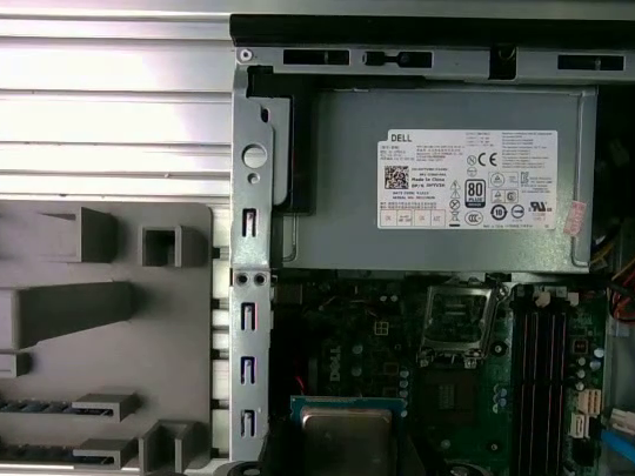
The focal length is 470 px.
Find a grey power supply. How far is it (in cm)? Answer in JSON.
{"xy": [448, 176], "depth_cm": 20.1}
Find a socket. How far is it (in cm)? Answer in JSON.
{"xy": [460, 320], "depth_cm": 34.5}
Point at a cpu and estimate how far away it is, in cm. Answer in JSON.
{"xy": [345, 453], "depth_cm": 15.3}
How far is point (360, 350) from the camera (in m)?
0.339
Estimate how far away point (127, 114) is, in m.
0.356
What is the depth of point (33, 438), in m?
0.364
